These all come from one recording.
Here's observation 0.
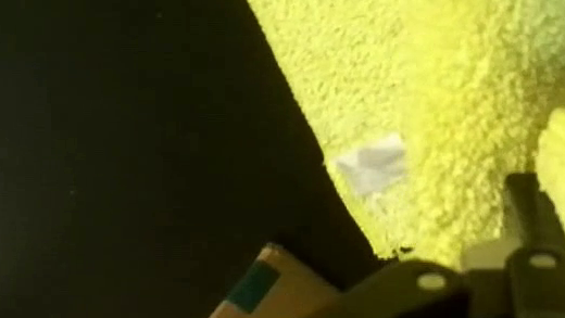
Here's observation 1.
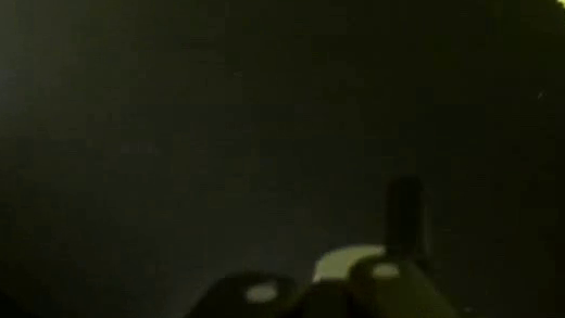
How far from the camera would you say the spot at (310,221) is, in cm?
Somewhere near 44.6 cm.

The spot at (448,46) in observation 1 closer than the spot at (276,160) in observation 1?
Yes

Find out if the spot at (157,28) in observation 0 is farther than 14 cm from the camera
Yes

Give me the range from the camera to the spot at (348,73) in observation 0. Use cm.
Roughly 29.0 cm.

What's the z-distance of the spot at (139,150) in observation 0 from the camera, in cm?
The depth is 39.8 cm.

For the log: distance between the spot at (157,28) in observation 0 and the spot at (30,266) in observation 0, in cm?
They're about 27.3 cm apart.

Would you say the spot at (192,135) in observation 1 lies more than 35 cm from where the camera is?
Yes

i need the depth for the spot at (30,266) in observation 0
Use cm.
The depth is 55.3 cm.

